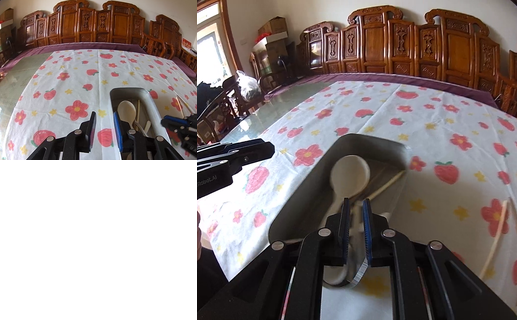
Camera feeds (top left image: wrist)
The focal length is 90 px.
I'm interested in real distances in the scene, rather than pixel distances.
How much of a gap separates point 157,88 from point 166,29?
1.38 metres

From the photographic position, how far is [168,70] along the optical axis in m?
0.48

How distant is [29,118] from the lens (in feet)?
0.71

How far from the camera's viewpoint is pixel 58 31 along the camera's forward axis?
1.11 metres

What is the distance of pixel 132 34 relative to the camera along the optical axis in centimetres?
112.7

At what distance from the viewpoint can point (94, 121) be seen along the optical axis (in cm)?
9.9

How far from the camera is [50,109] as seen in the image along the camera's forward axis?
250 millimetres

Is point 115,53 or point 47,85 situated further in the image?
point 115,53

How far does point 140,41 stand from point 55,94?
1294 millimetres

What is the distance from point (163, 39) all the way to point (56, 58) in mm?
1499

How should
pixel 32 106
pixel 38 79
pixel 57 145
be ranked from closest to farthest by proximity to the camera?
1. pixel 57 145
2. pixel 32 106
3. pixel 38 79

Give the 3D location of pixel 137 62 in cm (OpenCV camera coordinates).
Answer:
(22.6, -10.8, 51.1)

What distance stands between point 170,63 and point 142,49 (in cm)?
51.1

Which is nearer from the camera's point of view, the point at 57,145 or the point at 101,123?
the point at 57,145

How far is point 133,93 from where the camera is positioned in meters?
0.27

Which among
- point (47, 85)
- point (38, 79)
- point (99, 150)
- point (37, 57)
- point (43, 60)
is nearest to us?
point (99, 150)

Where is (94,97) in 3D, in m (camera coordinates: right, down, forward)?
(-0.012, 0.056, 0.296)

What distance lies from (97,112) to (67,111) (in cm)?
8.8

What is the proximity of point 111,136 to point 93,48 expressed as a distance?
909mm

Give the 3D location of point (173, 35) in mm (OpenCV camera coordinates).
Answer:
(1232, -821, 1040)

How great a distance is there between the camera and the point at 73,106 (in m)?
0.27

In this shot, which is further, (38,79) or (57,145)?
(38,79)

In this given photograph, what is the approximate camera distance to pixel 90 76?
38.6 centimetres
